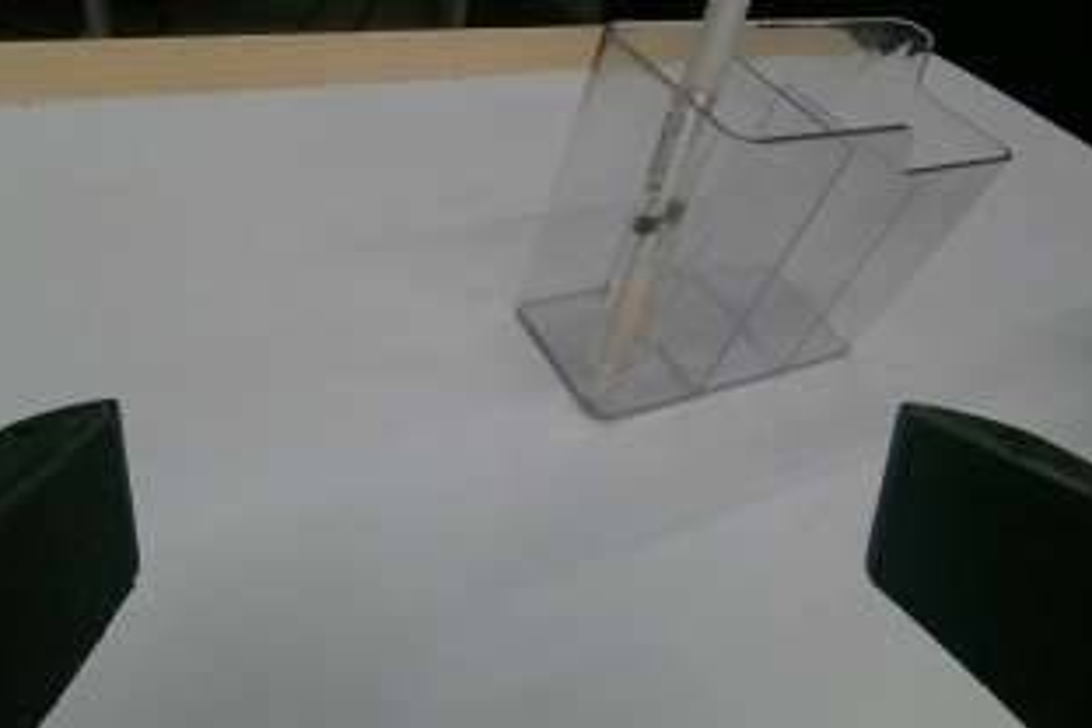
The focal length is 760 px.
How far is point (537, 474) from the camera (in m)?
0.229
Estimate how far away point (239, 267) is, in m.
0.266
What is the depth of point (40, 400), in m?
0.214
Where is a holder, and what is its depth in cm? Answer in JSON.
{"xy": [841, 169], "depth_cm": 19.4}
